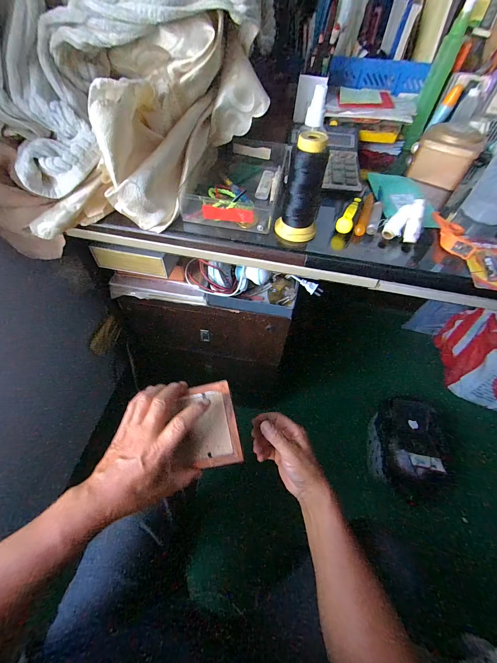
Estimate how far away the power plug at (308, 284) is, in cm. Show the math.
Edge pixels: (291, 278), (323, 290)
Actual size: about 7.4 cm
Size in the image = sqrt((323 - 291)^2 + (290 - 278)^2) = 34 px
Focal length: about 270 px
Distance = focal length * actual size / size in the image = 270 * 7.4 / 34 = 58.8 cm
